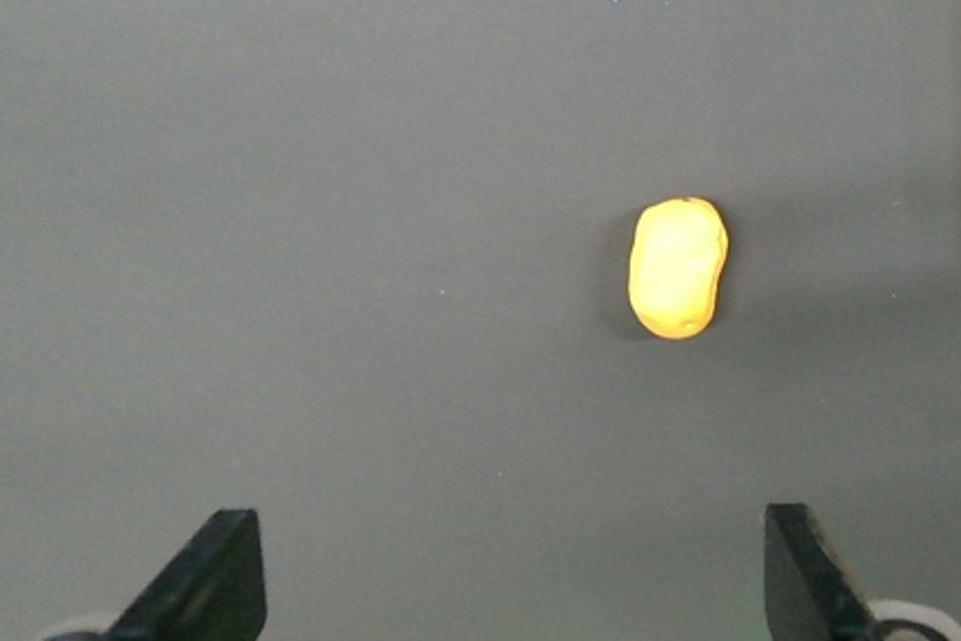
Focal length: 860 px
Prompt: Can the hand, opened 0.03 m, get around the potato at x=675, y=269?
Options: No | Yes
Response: No

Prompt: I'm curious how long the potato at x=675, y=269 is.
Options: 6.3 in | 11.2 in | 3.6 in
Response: 3.6 in

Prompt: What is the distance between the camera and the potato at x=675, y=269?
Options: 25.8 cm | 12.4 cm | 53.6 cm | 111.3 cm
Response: 53.6 cm

